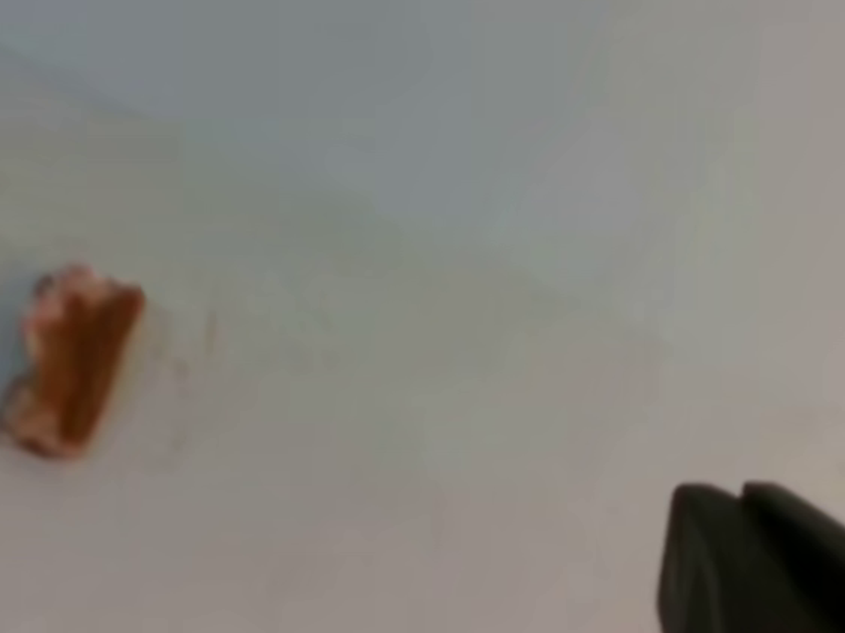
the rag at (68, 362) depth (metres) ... 0.464
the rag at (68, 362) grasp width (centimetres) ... 4.8
